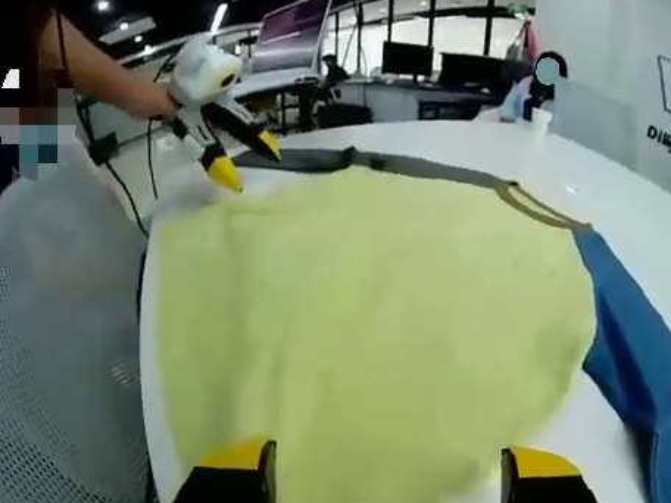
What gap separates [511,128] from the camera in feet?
2.609

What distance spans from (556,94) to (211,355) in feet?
4.383

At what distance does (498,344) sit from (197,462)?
0.183 metres

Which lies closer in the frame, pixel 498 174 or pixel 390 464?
pixel 390 464

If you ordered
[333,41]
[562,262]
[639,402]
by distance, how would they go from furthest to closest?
[333,41], [562,262], [639,402]

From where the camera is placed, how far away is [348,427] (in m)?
0.131

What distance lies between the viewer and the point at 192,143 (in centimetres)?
33.7

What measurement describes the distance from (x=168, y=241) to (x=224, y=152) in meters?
0.121

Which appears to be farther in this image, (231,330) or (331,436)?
(231,330)

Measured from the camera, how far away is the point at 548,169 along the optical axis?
1.520 feet

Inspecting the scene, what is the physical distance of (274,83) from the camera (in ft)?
2.125

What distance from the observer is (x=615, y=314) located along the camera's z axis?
165mm

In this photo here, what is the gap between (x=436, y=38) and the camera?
350.3 cm

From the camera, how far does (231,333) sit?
0.189m

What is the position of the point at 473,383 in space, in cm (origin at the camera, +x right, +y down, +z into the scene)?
(7.3, 6.9, 14.3)

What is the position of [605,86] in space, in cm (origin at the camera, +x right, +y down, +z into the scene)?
(197.9, -146.0, 149.2)

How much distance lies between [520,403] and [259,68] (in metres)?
1.009

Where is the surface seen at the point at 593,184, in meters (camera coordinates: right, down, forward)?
(0.473, -0.154, 0.432)

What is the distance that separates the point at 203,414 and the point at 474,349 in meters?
0.160

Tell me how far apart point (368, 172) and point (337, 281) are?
0.685 ft

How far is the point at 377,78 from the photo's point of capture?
2.416 metres

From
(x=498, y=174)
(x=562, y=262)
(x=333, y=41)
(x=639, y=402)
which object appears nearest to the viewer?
(x=639, y=402)

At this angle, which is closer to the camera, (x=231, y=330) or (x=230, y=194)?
(x=231, y=330)
